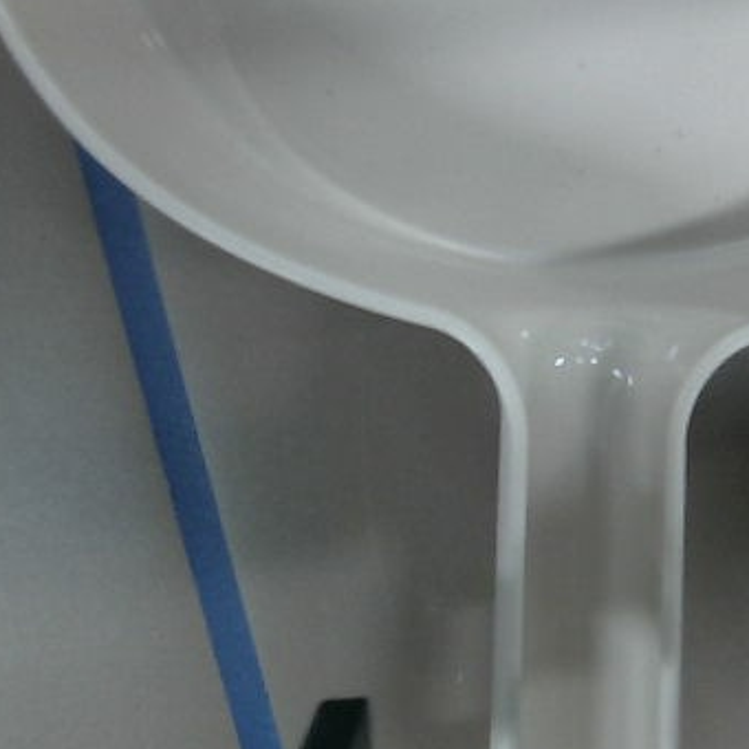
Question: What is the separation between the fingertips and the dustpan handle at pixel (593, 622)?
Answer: 0.9 in

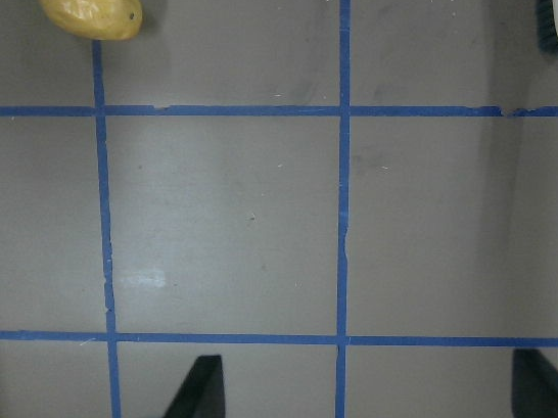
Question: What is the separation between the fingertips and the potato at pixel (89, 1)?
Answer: 15.5 in

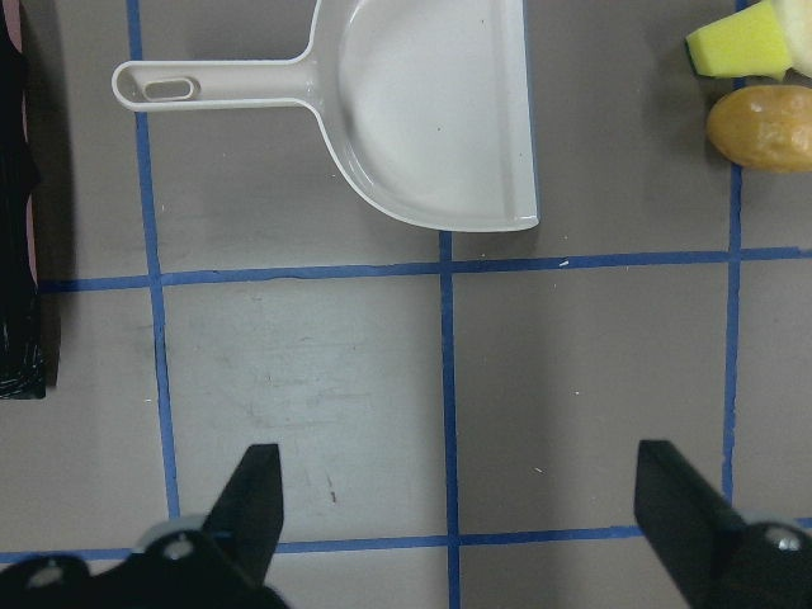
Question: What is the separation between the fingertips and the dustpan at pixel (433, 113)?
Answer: 14.2 in

